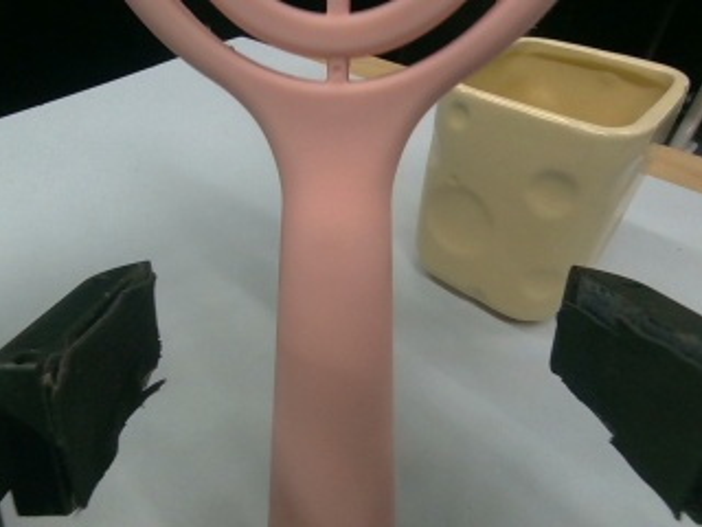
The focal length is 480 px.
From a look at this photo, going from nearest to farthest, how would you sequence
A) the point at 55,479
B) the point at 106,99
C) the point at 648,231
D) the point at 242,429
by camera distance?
1. the point at 55,479
2. the point at 242,429
3. the point at 648,231
4. the point at 106,99

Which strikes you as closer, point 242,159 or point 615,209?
point 615,209

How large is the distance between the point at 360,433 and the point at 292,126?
6.6 centimetres

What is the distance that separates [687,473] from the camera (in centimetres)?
7.0

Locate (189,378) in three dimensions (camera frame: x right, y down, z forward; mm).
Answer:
(-77, 55, 221)

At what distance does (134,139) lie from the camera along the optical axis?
0.38 metres

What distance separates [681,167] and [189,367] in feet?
1.34

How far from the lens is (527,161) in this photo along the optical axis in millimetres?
195

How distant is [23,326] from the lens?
0.782ft

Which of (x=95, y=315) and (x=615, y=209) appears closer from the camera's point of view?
(x=95, y=315)

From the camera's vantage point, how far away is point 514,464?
0.657 ft

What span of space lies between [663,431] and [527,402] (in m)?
0.16

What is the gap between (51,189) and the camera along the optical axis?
0.33 m

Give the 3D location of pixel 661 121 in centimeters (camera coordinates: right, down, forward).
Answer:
(11.3, -5.2, 18.6)

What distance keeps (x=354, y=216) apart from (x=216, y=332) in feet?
0.54

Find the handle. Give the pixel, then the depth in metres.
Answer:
(330, 330), 0.100 metres

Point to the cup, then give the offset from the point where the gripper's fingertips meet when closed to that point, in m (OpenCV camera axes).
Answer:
(545, 165), offset (0.076, -0.046, 0.079)

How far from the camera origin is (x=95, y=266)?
0.27 metres

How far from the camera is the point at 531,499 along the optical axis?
0.626 feet
